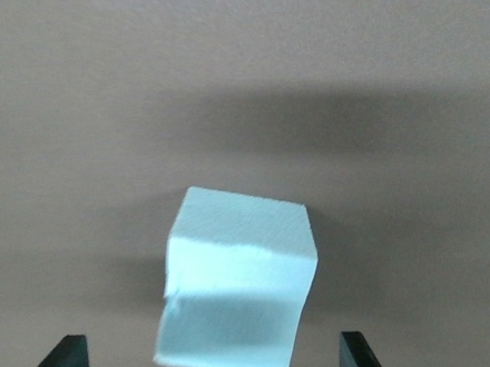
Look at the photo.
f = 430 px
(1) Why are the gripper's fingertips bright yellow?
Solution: They aren't yellow; the fingertips at the bottom edge are dark, almost black.
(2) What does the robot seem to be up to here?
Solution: Probably picking up an object
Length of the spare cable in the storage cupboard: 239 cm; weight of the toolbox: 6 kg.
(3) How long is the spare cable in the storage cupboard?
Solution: 239 cm
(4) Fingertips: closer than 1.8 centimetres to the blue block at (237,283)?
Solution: no
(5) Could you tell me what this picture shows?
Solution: A light blue, block-shaped object sits on a plain grey surface with soft shadows, between two dark gripper tips at the bottom edge.
